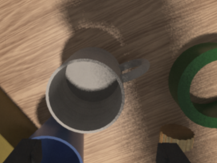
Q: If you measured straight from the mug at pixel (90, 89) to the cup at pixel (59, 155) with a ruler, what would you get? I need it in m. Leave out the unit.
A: 0.107
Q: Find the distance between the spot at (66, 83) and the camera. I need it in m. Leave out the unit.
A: 0.318
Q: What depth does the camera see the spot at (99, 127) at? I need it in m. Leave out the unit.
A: 0.246
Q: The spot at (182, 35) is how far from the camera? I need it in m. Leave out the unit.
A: 0.303
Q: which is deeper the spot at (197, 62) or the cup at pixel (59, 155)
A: cup at pixel (59, 155)
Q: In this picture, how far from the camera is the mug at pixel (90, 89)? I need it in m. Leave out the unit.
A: 0.323
